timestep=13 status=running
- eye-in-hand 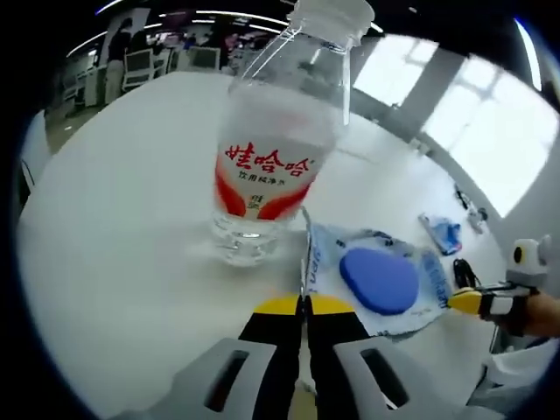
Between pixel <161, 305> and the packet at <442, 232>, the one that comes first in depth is pixel <161, 305>.
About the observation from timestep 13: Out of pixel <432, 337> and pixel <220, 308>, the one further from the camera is pixel <432, 337>.
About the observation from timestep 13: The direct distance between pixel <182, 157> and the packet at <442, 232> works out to 45 centimetres.
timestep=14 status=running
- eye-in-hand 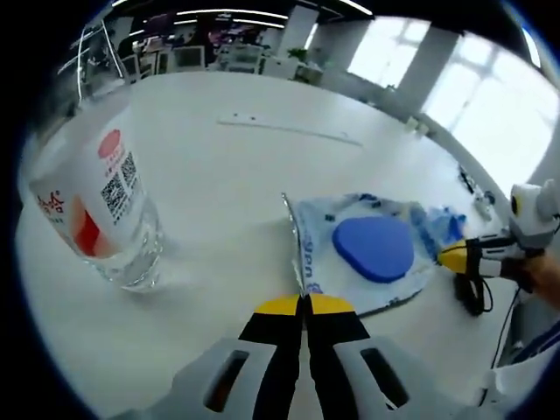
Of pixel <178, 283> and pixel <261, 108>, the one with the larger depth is pixel <261, 108>.
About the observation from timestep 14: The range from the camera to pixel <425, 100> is 177 centimetres.
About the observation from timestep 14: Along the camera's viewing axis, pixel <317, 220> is 17 centimetres out.
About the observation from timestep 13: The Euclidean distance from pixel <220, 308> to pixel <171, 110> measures 37 centimetres.
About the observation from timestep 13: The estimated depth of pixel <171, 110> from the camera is 27 centimetres.
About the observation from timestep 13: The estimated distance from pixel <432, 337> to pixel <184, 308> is 27 centimetres.
